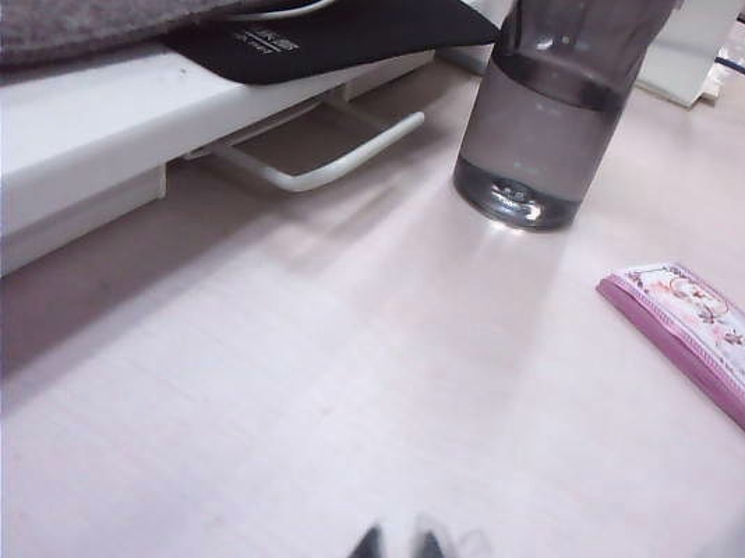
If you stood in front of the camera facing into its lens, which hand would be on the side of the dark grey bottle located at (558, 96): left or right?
left

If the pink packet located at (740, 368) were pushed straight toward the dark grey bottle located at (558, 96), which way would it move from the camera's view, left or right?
left

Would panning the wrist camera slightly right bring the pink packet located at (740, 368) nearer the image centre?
yes

